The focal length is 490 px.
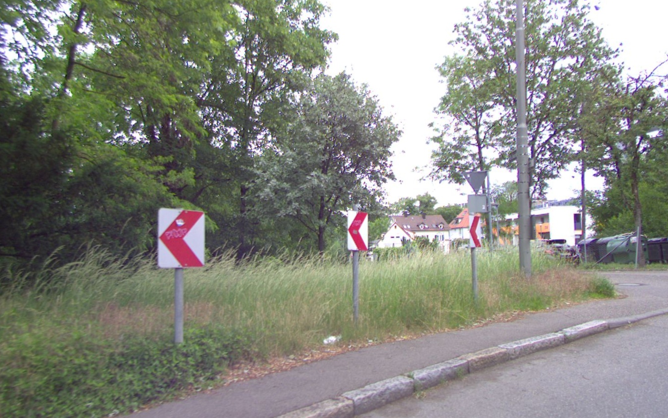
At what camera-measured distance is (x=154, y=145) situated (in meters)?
16.9

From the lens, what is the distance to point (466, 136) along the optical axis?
36805 mm

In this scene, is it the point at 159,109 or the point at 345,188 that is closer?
the point at 159,109

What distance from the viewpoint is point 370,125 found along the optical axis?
15.0m

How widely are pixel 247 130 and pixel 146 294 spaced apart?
15888mm

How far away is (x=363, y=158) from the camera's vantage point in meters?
15.1

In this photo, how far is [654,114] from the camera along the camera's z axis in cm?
1974

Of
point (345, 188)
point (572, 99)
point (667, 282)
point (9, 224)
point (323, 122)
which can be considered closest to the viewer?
point (9, 224)

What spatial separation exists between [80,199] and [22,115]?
5.17ft

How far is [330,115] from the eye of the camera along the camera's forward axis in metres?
14.4

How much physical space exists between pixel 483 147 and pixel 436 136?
4025 millimetres

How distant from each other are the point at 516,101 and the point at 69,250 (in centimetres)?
2822

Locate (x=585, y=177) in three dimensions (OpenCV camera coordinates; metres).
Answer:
(19.20, -2.29, 40.07)

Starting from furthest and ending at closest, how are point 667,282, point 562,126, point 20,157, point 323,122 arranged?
point 562,126
point 323,122
point 667,282
point 20,157

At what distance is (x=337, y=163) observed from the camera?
55.2ft

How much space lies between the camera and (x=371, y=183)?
1725 cm

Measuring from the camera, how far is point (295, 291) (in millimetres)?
6620

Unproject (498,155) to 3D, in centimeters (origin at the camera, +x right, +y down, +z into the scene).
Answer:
(1308, -413, 4103)

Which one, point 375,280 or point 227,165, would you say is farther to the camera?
point 227,165

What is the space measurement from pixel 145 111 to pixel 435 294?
49.5 ft

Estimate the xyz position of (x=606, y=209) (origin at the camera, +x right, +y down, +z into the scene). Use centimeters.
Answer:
(2055, 8, 3966)

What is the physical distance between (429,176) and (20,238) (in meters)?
34.6

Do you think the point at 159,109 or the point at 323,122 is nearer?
the point at 159,109
